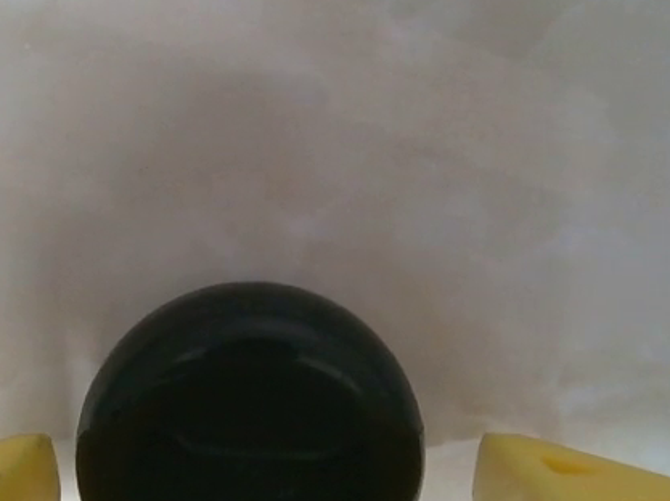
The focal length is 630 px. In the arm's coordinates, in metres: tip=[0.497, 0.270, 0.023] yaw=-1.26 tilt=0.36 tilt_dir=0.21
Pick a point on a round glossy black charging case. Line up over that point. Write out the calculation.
Round glossy black charging case: pixel (249, 445)
Going straight down, the gripper lands at: (268, 465)
Offset right in the picture: about -0.003 m
Offset up in the picture: about 0.008 m
Picture right, in the arm's axes = (cos(yaw), sin(yaw)) = (cos(-1.26), sin(-1.26)) = (0.306, -0.952)
Picture up, in the arm's axes = (-sin(yaw), cos(yaw)) = (0.952, 0.306)
Move = offset right * picture right + offset up * picture up = -0.003 * (0.306, -0.952) + 0.008 * (0.952, 0.306) = (0.007, 0.005) m
Goal = tip + move = (0.497, 0.270) + (0.007, 0.005) = (0.504, 0.275) m
Distance to move = sqrt(0.007^2 + 0.005^2) = 0.009 m
Lined up to begin with (within 0.02 m)? 0.009 < 0.02, so yes
